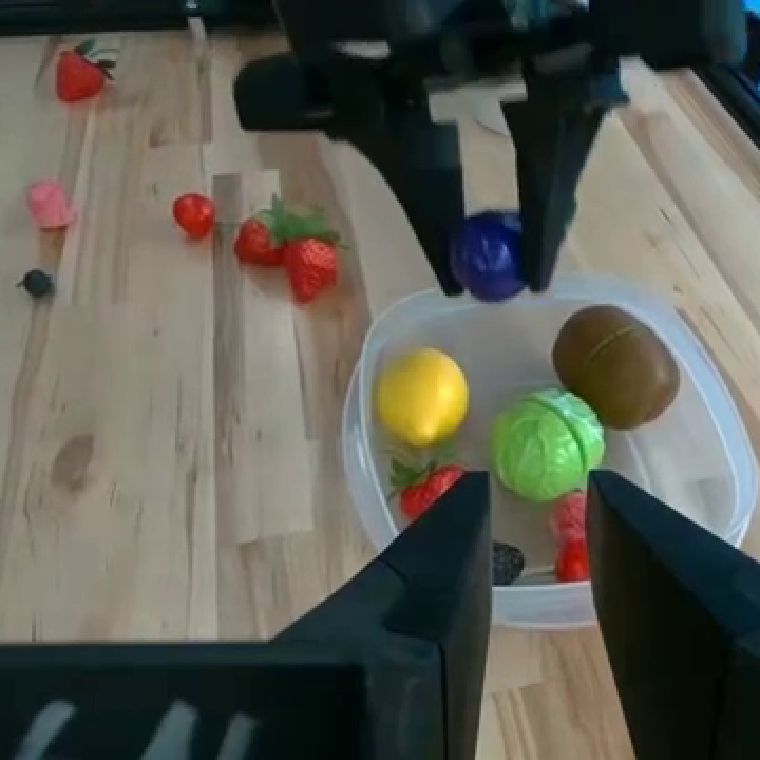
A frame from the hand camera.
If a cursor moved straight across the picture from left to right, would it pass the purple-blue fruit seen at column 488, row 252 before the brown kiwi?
Yes.
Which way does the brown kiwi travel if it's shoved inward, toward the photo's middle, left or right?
Left.
